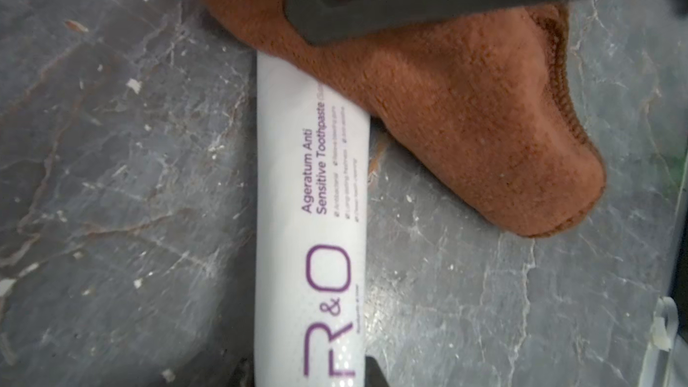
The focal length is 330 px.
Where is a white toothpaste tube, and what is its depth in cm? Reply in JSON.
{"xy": [312, 126], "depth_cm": 10.2}
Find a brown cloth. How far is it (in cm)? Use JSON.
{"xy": [462, 84], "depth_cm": 10.4}
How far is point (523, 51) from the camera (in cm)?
10.1
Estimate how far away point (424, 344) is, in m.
0.12
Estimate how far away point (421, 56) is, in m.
0.10
